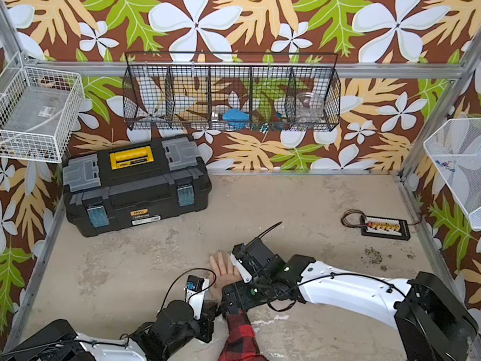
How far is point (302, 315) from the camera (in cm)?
91.9
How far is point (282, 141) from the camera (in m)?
1.172
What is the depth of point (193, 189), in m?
1.015
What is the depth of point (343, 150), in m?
1.204
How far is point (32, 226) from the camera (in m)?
1.027
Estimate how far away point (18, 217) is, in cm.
95.6
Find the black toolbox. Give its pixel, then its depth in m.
(121, 185), 0.966 m
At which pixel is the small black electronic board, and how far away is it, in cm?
(378, 226), 106.8 cm
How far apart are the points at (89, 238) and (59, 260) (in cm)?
10.4
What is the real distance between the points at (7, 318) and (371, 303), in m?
0.875
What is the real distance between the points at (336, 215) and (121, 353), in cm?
78.6
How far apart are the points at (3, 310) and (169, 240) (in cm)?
46.1
